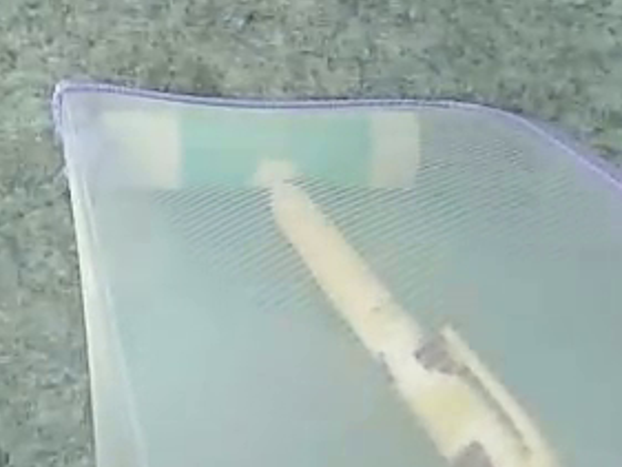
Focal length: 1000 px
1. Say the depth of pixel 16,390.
Estimated at 10 inches.
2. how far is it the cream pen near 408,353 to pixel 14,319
My estimate is 4 inches.
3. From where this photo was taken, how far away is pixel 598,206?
Roughly 11 inches.
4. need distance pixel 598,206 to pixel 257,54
Close to 4 inches.
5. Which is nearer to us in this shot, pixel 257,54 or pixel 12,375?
Pixel 12,375 is the nearer one.
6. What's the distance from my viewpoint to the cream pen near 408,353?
It's about 10 inches away.
